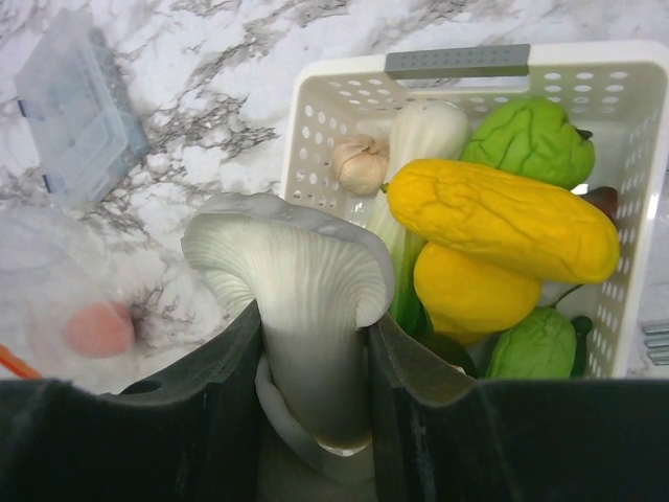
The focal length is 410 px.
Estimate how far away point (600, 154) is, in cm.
26.2
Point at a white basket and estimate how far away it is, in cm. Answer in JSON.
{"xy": [609, 84], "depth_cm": 21.2}
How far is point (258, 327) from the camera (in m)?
0.114
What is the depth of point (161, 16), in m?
0.459
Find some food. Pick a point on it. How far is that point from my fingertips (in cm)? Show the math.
Where the fingertips would meet: pixel (320, 307), depth ≈ 14.9 cm
Food: pixel (528, 138), depth ≈ 21.9 cm
Forward = object depth − fingertip depth = 21.9 − 14.9 = 7.0 cm
Right of the fingertips ≈ 10.9 cm
Down from the fingertips ≈ -8.1 cm
Distance = √(forward² + right² + down²) = √(7.0² + 10.9² + (-8.1)²) = 15.3 cm
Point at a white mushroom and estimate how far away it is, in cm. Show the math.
Position in the image: (319, 276)
Edge pixels: (265, 336), (387, 252)
Size in the image = √((387 − 265)² + (336 − 252)²) = 148 px
Real size ≈ 4.3 cm
Depth = focal length × real size ÷ size in the image = 410 × 4.3 ÷ 148 = 11.9 cm
